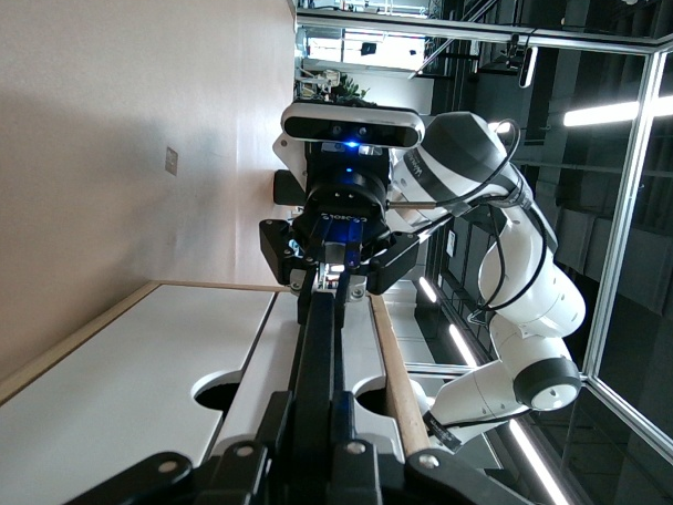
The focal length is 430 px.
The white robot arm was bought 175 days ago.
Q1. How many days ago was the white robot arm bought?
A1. The white robot arm was bought 175 days ago.

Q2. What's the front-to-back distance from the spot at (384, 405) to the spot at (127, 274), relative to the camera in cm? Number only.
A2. 11.4

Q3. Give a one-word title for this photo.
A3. Robotics

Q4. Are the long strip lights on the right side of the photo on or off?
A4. The strip lights are on.

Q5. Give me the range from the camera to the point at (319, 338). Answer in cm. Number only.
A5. 20.2

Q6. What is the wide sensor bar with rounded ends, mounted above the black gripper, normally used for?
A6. It looks like a depth camera, which is normally used to let a robot see its surroundings and judge how far away things are.

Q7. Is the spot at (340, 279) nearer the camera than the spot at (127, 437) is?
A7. no

